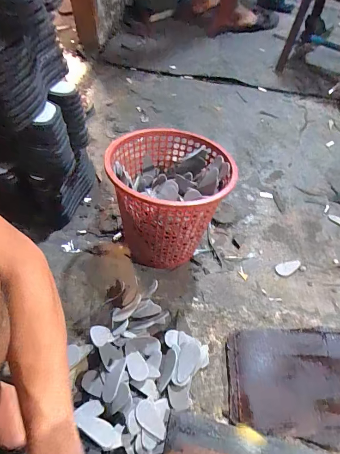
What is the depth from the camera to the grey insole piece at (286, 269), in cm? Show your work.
Edge pixels: (275, 272), (301, 264)
Actual size across the line of sight ≈ 6.7 cm
Size in pixels = √((301 - 275)² + (272 - 264)²) = 27 px
Focal length ≈ 310 px
Depth = focal length × actual size / size in pixels = 310 × 6.7 / 27 = 76.9 cm
